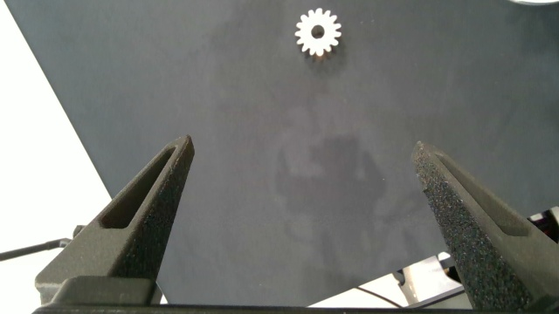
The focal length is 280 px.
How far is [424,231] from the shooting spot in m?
0.350

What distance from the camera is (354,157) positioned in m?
0.354

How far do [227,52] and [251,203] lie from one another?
0.200 m

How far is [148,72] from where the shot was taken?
0.382 m

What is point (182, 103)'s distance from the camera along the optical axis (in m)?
0.380

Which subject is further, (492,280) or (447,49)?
(447,49)

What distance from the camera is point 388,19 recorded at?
332 millimetres

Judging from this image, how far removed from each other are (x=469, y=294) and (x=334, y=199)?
0.278m

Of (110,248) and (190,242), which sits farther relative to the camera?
(190,242)

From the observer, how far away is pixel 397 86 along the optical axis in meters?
0.338

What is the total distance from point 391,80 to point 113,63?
1.209ft

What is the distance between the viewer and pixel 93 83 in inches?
15.56

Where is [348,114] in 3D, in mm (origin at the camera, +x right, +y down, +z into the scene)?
(86, -52, 350)

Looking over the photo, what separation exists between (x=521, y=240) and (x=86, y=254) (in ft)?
0.371

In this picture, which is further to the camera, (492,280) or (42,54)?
(42,54)

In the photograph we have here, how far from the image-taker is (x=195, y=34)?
1.208 feet

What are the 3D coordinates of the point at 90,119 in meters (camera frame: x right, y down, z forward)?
(-0.270, -0.052, 0.401)
